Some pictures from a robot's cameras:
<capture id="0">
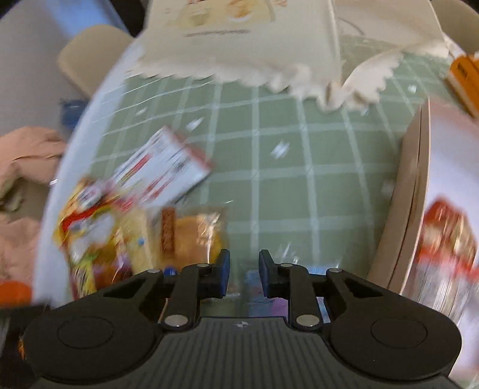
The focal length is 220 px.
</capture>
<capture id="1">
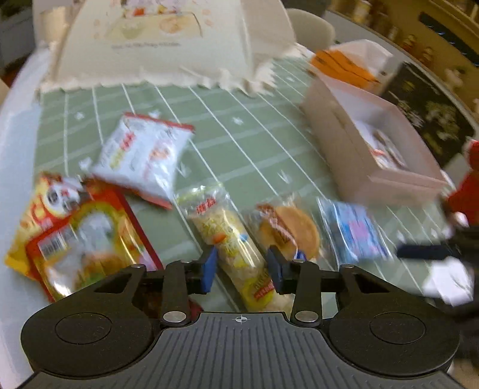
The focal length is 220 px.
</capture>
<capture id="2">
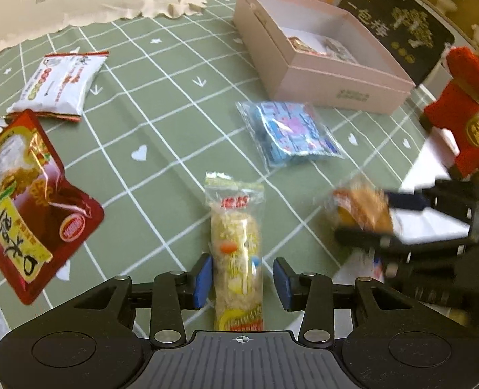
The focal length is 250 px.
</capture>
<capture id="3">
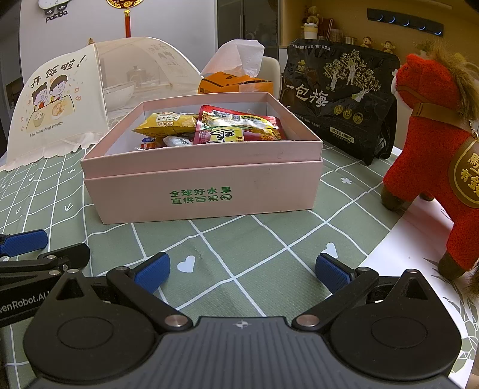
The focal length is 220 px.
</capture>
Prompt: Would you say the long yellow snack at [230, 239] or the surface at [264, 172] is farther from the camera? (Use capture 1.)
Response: surface at [264, 172]

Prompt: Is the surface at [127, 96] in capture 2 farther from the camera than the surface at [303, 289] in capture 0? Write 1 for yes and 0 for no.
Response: 1

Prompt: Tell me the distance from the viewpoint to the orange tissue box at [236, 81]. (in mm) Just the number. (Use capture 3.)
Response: 376

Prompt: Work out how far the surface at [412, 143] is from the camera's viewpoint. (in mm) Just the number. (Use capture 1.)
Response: 308

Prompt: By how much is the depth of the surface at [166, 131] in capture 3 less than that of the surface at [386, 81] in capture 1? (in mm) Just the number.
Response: 163

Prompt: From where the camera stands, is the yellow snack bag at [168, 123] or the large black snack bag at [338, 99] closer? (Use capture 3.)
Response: yellow snack bag

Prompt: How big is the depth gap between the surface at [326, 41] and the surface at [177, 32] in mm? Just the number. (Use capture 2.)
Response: 77

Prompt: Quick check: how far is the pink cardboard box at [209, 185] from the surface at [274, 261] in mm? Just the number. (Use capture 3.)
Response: 75

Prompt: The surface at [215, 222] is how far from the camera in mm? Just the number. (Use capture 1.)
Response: 162

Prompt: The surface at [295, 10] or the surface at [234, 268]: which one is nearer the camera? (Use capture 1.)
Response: surface at [234, 268]

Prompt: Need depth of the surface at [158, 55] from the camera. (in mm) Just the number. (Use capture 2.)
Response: 253

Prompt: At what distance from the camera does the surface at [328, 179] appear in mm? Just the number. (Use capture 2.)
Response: 224

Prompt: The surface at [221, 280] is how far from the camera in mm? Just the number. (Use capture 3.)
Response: 143

